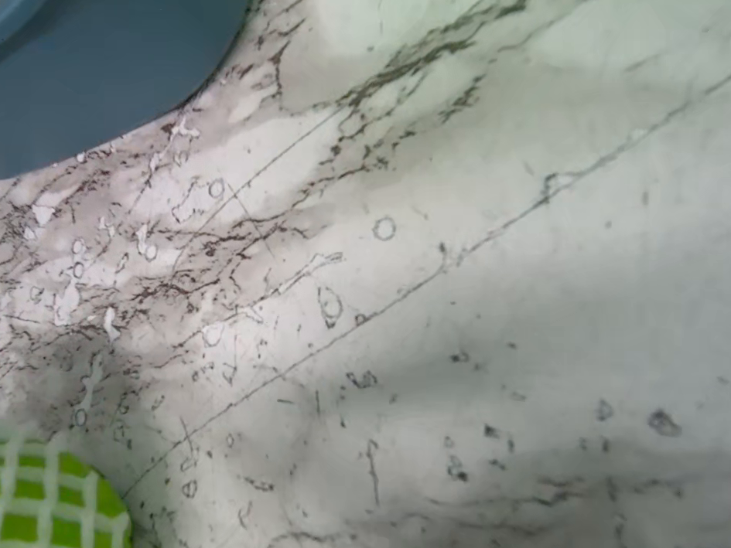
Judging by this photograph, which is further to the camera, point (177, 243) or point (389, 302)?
point (177, 243)

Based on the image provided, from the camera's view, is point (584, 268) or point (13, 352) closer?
point (584, 268)

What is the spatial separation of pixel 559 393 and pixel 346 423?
4.7 centimetres

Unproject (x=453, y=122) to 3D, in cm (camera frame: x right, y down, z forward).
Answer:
(2.0, -3.4, 13.7)

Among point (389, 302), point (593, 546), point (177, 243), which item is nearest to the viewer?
point (593, 546)

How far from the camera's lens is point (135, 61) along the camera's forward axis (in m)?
0.133

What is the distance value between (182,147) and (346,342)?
83mm

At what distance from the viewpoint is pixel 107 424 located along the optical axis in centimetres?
15.3

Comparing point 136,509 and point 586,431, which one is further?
point 136,509

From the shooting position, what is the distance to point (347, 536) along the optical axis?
0.124 m

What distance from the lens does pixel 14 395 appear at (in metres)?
0.169

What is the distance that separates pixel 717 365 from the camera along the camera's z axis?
111mm

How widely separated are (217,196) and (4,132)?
2.73 inches

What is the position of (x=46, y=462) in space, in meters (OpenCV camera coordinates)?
(-0.085, 0.047, 0.122)

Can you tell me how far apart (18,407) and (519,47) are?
190 mm

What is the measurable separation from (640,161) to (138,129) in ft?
0.476

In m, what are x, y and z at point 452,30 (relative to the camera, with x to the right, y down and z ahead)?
(0.020, -0.057, 0.142)

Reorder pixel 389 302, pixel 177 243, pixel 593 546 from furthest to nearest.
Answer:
pixel 177 243 > pixel 389 302 > pixel 593 546

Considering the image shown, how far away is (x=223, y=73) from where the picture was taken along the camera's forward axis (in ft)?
0.536

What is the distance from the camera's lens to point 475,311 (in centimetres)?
12.6

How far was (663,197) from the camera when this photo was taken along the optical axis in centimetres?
12.0

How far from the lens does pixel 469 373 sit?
124 mm
